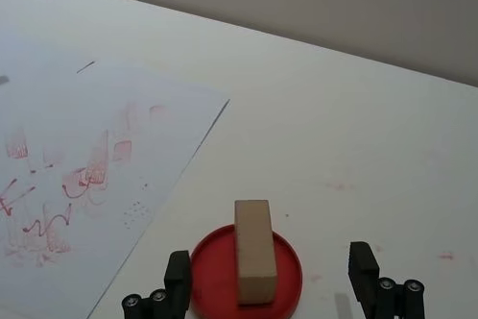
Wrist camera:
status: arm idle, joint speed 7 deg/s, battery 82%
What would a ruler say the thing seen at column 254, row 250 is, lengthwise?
5.8 cm
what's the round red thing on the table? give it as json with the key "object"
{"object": "plate"}
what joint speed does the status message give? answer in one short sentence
the joint speed is 7 deg/s.
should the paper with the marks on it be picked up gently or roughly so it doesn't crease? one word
gently
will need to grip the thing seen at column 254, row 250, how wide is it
2.0 cm
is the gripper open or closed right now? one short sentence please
the gripper is open.
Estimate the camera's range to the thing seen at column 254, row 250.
20.0 cm
